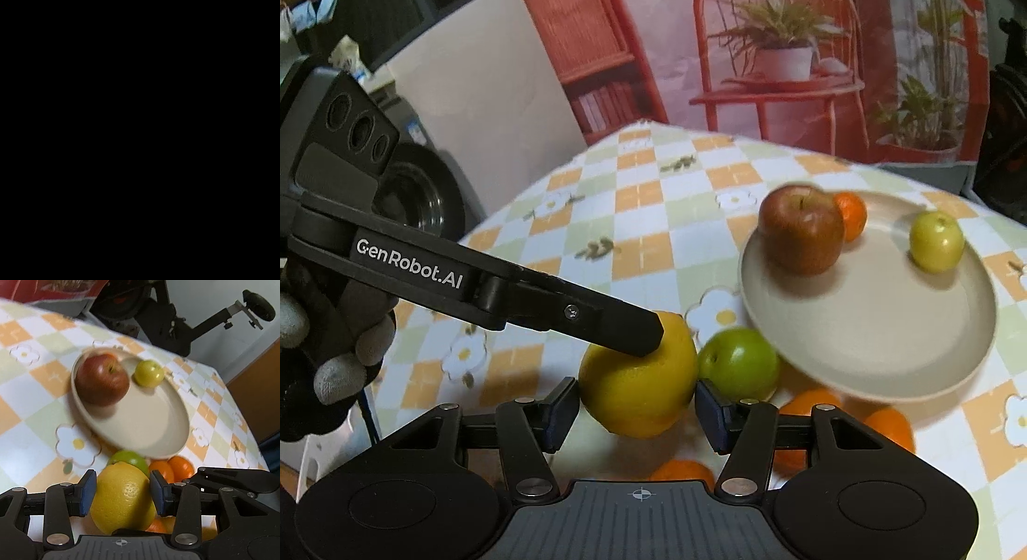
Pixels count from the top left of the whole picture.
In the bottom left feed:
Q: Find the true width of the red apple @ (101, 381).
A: roughly 6.4 centimetres
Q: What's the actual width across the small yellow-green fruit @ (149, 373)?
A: roughly 4.9 centimetres
